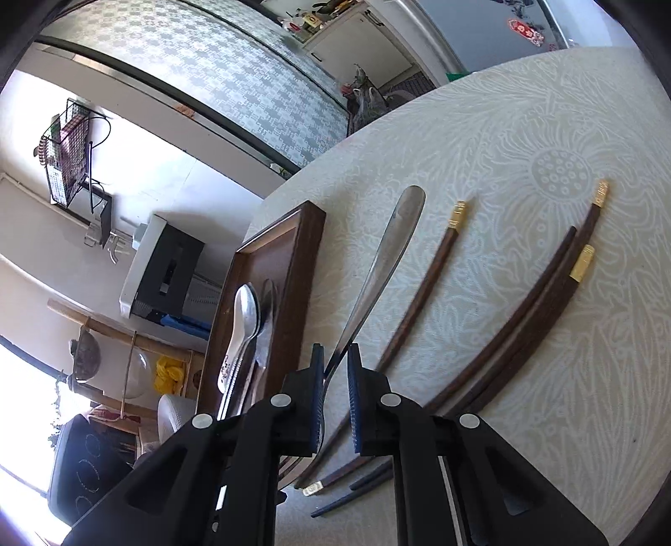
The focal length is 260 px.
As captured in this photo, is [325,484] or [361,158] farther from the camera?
[361,158]

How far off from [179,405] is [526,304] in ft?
3.127

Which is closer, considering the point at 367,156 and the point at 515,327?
the point at 515,327

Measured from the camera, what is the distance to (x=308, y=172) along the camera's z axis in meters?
0.375

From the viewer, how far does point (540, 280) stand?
0.104 metres

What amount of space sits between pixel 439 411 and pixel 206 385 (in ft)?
0.987

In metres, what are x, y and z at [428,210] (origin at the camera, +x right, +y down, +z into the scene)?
(0.071, -0.056, 0.182)

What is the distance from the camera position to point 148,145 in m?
0.509

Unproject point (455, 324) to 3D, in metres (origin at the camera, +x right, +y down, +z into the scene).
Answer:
(0.069, 0.023, 0.136)

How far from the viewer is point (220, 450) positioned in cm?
6.7

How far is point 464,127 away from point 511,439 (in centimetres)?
23.9

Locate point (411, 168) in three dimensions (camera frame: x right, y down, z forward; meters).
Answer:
(0.070, -0.106, 0.212)

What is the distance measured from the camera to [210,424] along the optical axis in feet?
0.227

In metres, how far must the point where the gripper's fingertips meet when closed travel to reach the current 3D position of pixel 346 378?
0.058

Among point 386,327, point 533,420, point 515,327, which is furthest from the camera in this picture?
point 386,327

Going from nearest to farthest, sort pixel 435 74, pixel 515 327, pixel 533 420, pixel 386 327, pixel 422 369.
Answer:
1. pixel 533 420
2. pixel 515 327
3. pixel 422 369
4. pixel 386 327
5. pixel 435 74

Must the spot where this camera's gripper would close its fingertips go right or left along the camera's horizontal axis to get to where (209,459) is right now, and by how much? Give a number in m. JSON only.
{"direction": "left", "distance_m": 0.040}

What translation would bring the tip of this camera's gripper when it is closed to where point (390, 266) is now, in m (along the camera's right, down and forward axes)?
(0.027, -0.045, -0.003)

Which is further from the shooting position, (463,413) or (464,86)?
(464,86)

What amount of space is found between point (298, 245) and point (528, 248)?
0.646 ft

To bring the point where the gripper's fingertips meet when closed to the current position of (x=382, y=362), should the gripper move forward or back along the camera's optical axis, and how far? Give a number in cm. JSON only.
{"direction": "forward", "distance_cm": 2.8}

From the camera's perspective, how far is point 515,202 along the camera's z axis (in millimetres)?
130

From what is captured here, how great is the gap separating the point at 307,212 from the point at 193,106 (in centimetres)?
79.3

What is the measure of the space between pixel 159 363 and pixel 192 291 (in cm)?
42.8

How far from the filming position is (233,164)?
0.672 m

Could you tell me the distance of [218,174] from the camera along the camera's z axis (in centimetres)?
63.4

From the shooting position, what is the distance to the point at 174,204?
74.7 cm
